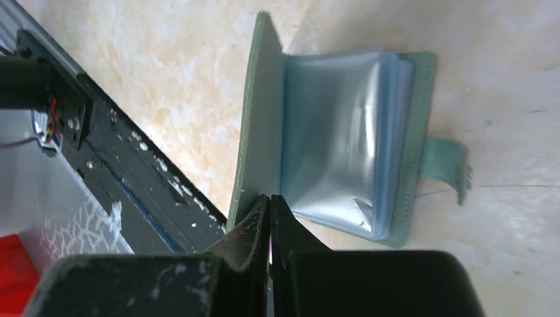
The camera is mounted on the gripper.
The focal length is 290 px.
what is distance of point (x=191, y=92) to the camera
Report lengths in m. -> 0.236m
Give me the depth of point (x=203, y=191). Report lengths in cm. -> 24.4cm
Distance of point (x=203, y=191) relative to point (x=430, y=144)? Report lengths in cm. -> 17.7cm
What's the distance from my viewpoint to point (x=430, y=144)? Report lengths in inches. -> 5.7in
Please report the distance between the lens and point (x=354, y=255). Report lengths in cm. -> 3.4cm
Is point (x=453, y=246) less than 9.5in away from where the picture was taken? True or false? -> true
